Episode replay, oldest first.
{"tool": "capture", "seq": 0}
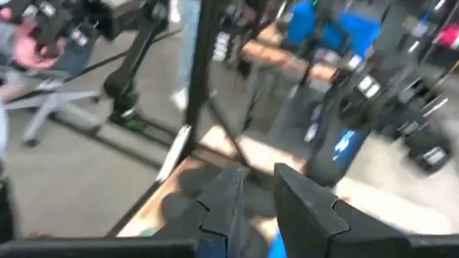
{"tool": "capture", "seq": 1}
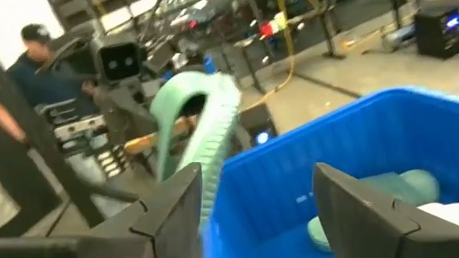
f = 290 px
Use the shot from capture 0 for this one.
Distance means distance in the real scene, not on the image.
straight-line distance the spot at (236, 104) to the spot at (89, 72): 1.42 m.
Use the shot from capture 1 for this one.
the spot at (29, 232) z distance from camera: 3.08 m.
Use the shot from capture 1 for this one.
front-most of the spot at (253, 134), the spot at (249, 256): The spot at (249, 256).
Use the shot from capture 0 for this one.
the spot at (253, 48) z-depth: 1.70 m.
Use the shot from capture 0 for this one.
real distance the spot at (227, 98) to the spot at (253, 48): 0.89 m.
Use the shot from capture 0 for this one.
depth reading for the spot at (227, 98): 2.56 m.
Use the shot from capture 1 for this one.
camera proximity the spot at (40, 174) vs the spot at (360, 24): The spot at (40, 174).
